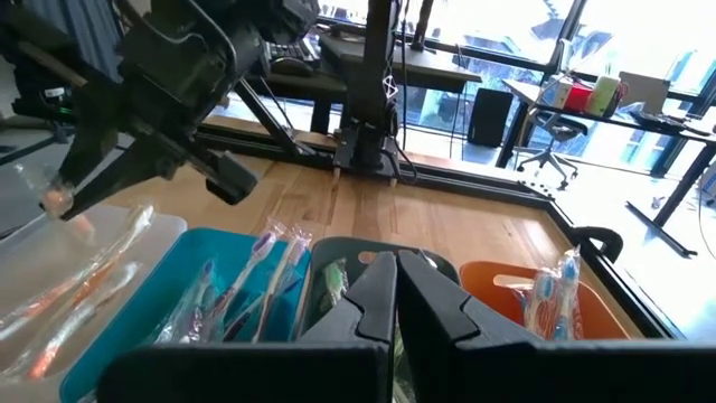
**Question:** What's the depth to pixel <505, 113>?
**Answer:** 337.2 cm.

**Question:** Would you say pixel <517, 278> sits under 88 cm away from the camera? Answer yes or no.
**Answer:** Yes.

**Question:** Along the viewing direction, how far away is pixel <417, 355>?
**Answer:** 7.9 cm.

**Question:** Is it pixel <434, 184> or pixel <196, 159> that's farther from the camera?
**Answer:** Pixel <434, 184>.

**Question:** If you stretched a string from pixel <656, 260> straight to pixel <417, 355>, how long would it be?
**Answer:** 317.6 cm.

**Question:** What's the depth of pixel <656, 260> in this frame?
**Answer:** 249.2 cm.

